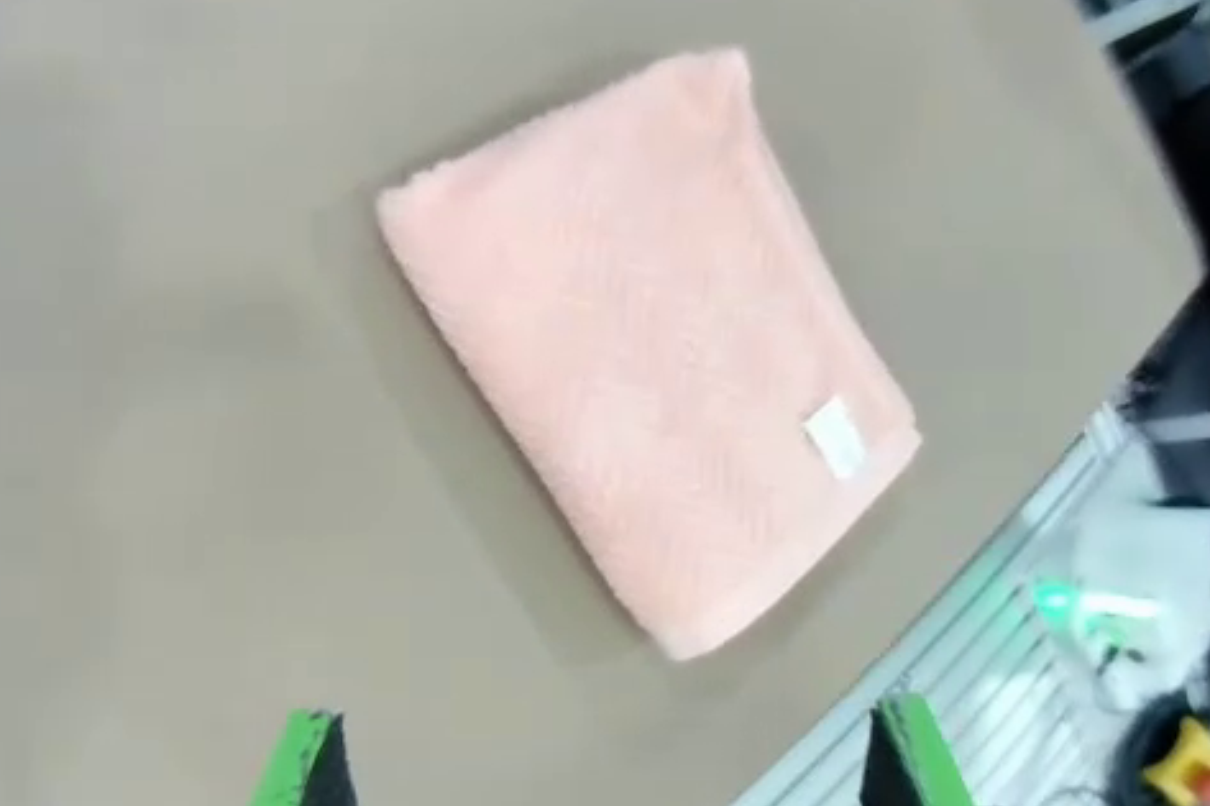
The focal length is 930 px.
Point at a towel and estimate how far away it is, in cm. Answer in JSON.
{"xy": [617, 267], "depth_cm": 43.2}
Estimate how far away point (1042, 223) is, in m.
0.657
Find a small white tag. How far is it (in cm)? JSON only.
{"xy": [832, 428], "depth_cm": 47.6}
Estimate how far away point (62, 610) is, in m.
0.364
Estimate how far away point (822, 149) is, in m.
0.565
